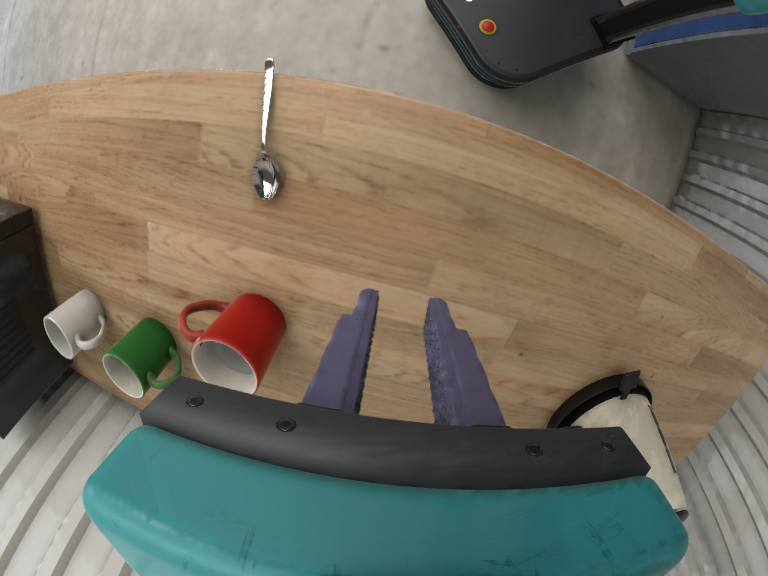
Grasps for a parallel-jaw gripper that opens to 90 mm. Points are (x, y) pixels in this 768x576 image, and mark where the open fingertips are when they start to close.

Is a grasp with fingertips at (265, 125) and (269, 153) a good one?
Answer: No

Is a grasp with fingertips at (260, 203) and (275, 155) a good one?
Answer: No

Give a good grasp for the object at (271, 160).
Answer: [[253, 139], [280, 138]]

